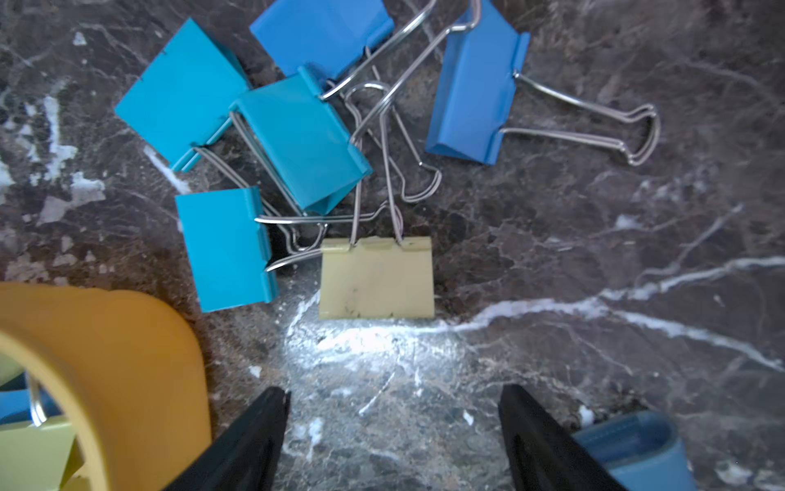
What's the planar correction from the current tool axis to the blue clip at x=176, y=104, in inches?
You'd move 3.7 inches to the left and 3.4 inches up.
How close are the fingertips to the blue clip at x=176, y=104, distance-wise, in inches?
Distance is 5.7 inches.
